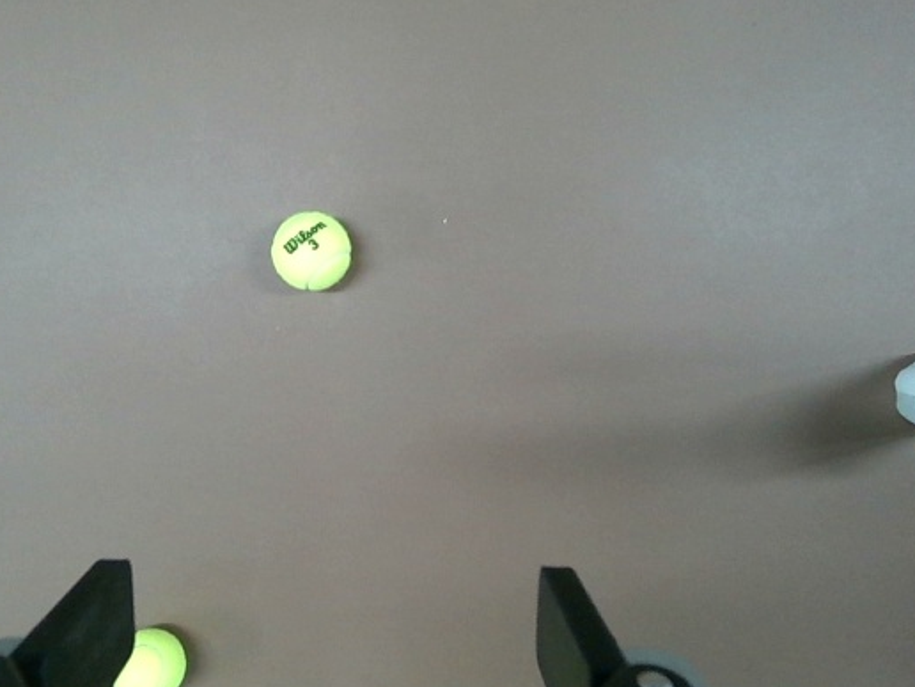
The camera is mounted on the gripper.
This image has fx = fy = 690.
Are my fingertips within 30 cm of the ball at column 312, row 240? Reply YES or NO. NO
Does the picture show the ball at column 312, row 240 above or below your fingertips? above
